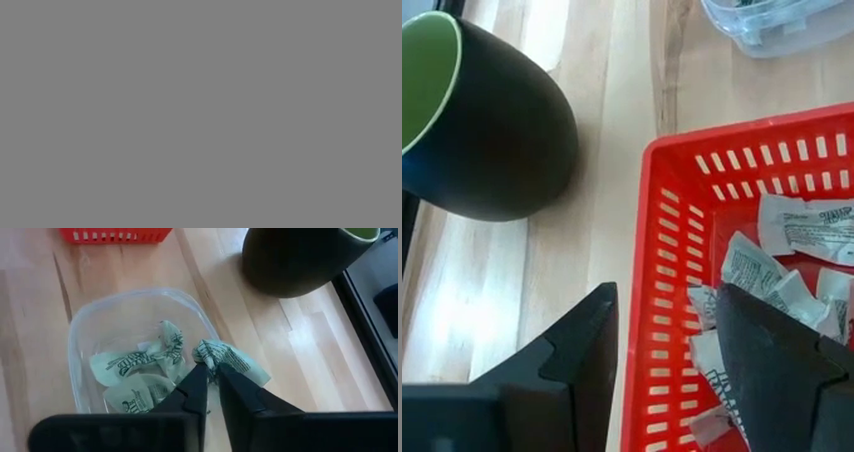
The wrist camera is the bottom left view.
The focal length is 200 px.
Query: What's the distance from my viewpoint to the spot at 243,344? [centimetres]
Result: about 21.6 cm
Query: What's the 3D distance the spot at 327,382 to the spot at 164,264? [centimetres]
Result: about 23.6 cm
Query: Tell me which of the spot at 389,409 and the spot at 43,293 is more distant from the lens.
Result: the spot at 389,409
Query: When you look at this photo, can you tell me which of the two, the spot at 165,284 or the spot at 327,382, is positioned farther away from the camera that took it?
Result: the spot at 327,382
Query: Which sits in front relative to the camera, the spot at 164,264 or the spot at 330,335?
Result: the spot at 164,264
